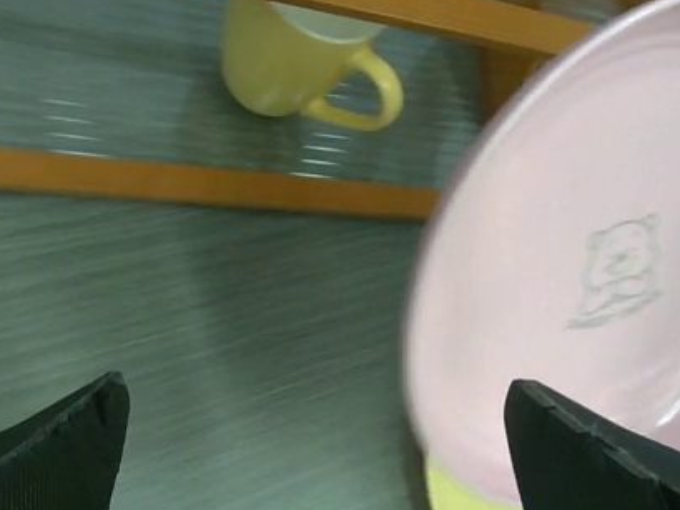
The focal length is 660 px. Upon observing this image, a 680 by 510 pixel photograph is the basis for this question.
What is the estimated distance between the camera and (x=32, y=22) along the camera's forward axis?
1.261 ft

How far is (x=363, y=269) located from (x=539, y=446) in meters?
0.31

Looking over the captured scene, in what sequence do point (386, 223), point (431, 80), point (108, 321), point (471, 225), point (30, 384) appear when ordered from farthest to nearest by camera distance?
point (431, 80), point (386, 223), point (108, 321), point (30, 384), point (471, 225)

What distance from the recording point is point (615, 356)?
0.865ft

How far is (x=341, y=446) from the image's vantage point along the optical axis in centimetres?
39.4

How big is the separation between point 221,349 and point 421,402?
0.652 ft

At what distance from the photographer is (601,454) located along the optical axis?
0.10 meters

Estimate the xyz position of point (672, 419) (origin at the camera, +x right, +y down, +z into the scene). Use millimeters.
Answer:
(144, 71, 277)

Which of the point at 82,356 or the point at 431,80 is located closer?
the point at 82,356

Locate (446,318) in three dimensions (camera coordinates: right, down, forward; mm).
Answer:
(34, 20, 205)

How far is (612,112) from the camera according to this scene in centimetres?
20.9

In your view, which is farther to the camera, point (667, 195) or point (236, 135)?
point (236, 135)

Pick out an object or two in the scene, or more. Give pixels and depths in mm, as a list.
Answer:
- small yellow mug (288, 57): 344 mm
- pink plate (637, 241): 244 mm

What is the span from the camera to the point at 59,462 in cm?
10.5

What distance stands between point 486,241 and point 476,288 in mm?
16

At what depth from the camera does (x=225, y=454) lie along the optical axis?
363 mm

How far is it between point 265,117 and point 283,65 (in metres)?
0.08

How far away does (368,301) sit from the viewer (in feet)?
1.41
